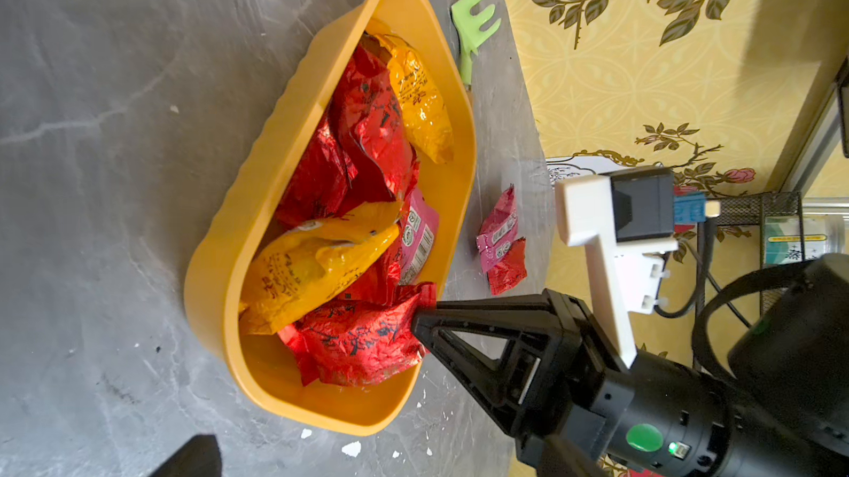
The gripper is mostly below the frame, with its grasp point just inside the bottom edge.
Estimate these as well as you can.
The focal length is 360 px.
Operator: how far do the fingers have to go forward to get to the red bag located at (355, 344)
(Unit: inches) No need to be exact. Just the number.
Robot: 4
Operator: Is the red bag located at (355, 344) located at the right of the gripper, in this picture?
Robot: no
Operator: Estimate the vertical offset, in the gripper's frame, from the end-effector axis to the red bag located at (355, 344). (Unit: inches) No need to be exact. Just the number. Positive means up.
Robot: -2
